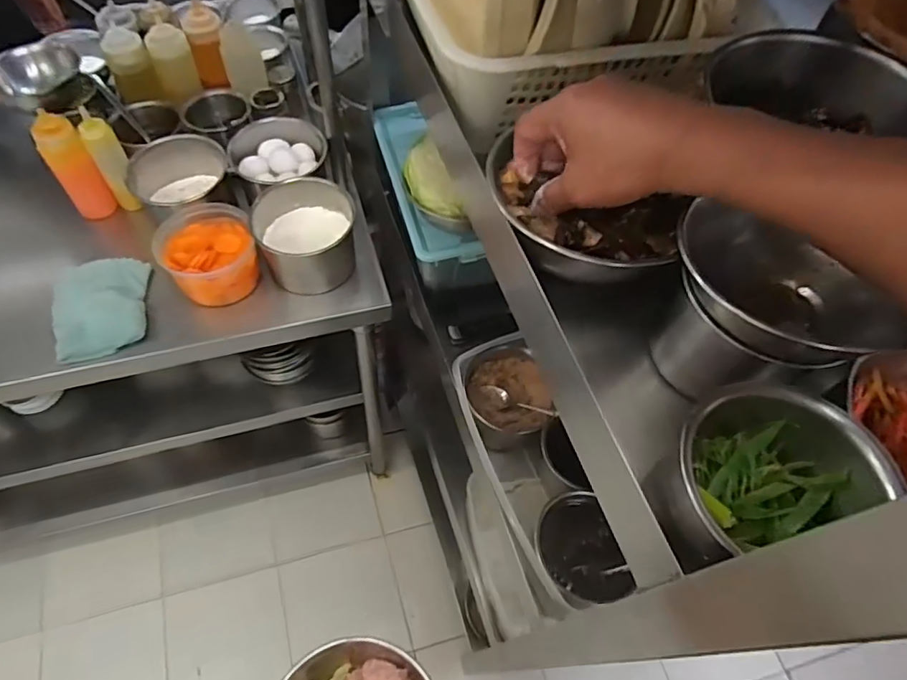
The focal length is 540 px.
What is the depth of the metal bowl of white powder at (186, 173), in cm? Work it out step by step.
Endpoints: (130, 190), (228, 158)
Physical span ≈ 17.1 cm
Span in pixels = √((228 − 130)² + (190 − 158)²) = 103 px
Distance from the camera = focal length × physical span ÷ span in pixels = 540 × 17.1 ÷ 103 = 89.7 cm
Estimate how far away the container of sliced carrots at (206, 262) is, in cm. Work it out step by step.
Endpoints: (152, 255), (258, 255)
Physical span ≈ 16.5 cm
Span in pixels = 258 − 152 = 106 px
Distance from the camera = focal length × physical span ÷ span in pixels = 540 × 16.5 ÷ 106 = 84.1 cm
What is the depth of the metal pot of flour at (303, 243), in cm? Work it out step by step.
Endpoints: (303, 178), (303, 295)
Physical span ≈ 18.7 cm
Span in pixels = 295 − 178 = 117 px
Distance from the camera = focal length × physical span ÷ span in pixels = 540 × 18.7 ÷ 117 = 86.3 cm
